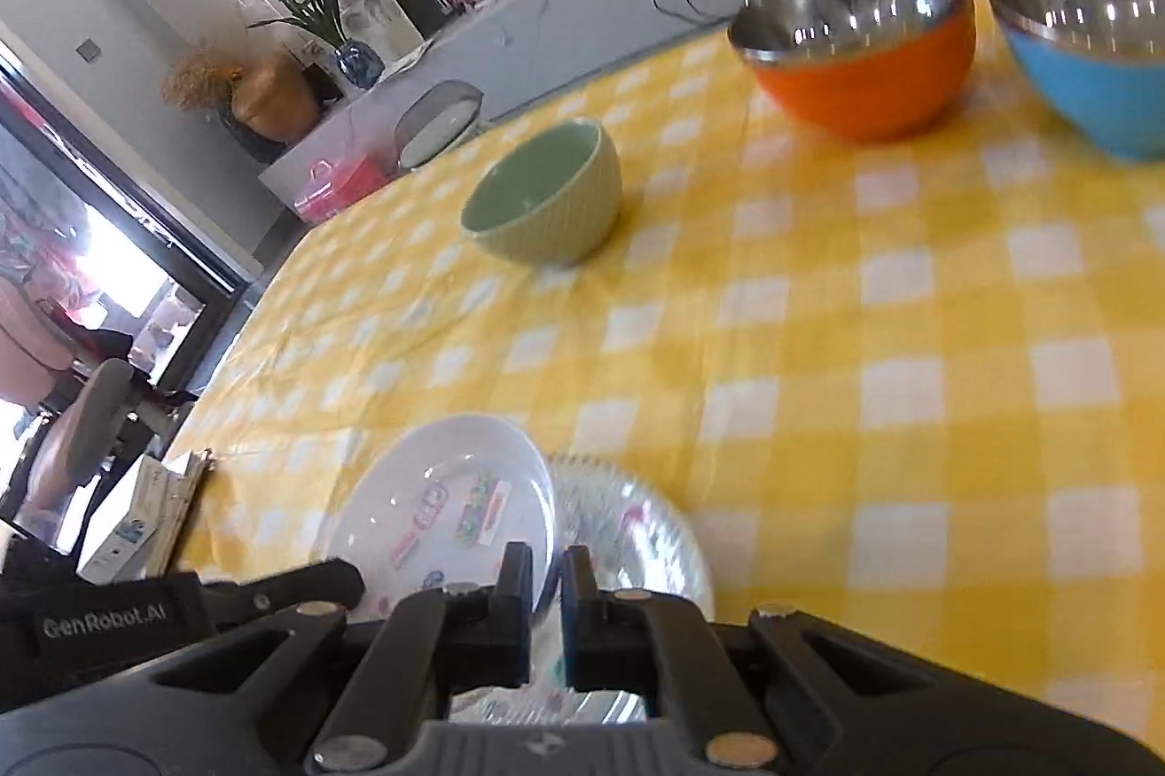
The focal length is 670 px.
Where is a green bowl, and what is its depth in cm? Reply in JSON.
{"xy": [536, 221], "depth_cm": 31.3}
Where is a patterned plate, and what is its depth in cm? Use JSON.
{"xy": [639, 540], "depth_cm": 20.6}
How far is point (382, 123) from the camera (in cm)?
198.4
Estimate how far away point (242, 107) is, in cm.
205.6
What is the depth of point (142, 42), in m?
2.044
